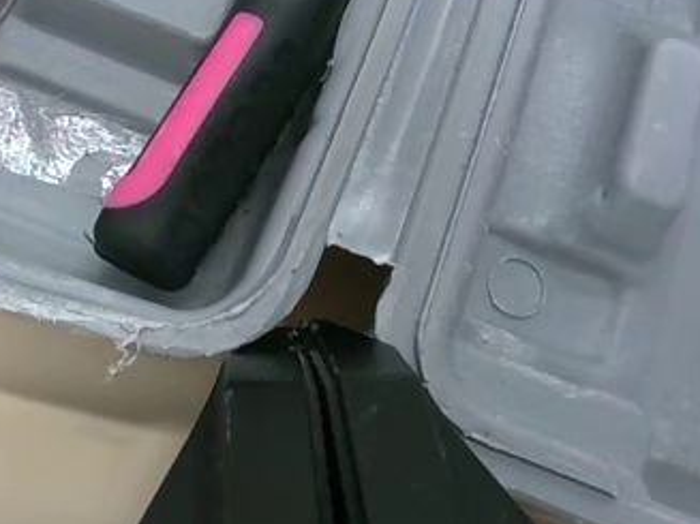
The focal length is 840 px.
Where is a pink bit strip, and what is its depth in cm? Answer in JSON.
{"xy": [157, 165], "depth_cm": 8.8}
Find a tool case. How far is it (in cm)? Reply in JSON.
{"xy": [621, 105], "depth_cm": 11.3}
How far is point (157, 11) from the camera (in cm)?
10.1
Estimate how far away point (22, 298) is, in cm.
8.2
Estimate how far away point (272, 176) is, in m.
0.098
